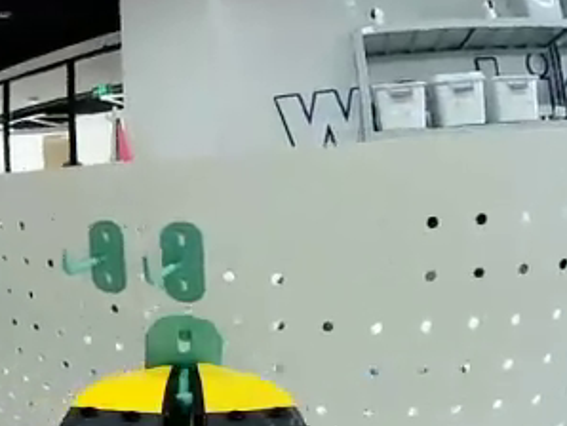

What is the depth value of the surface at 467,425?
19 centimetres
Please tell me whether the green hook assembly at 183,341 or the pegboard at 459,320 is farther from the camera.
the pegboard
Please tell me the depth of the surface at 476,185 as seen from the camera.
18 centimetres
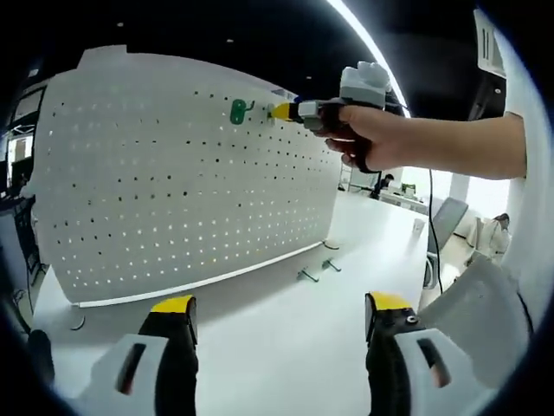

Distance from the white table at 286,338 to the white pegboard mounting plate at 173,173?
29 centimetres
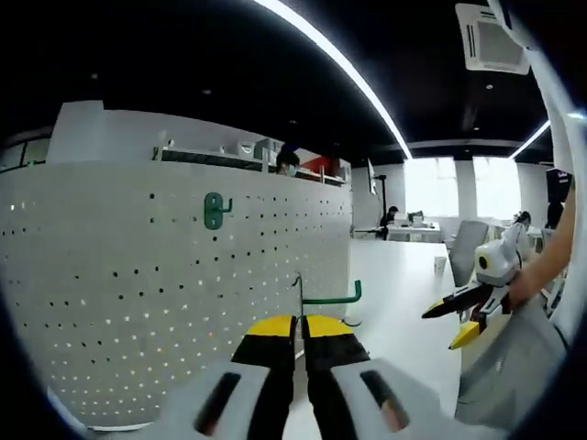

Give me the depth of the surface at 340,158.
514 centimetres
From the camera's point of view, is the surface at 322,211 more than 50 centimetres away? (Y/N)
N
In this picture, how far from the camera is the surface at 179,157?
199 centimetres
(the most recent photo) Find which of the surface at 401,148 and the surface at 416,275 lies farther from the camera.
the surface at 401,148
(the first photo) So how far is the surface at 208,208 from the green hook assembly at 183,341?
10 centimetres
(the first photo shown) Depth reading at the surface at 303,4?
256 centimetres
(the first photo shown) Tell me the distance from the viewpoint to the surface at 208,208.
21 centimetres
